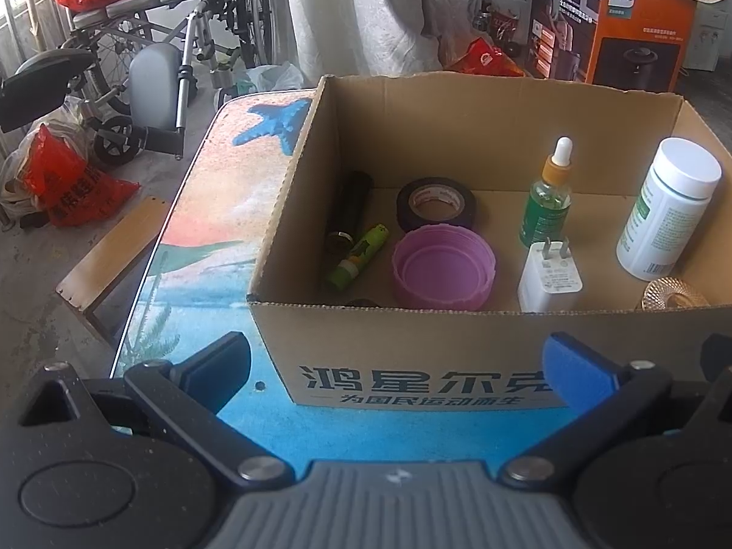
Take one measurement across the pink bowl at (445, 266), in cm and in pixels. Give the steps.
Physical size ~ 7.6 cm
Edge pixels: (392, 265), (495, 268)
Apparent size = sqrt((495 - 392)**2 + (268 - 265)**2) = 103 px
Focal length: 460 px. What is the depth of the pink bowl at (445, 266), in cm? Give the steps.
Depth = focal length * physical size / apparent size = 460 * 7.6 / 103 = 33.9 cm
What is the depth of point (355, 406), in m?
0.26
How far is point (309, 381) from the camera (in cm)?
24.0
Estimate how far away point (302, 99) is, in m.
0.55
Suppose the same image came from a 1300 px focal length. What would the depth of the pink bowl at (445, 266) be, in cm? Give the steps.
Depth = focal length * physical size / apparent size = 1300 * 7.6 / 103 = 95.9 cm
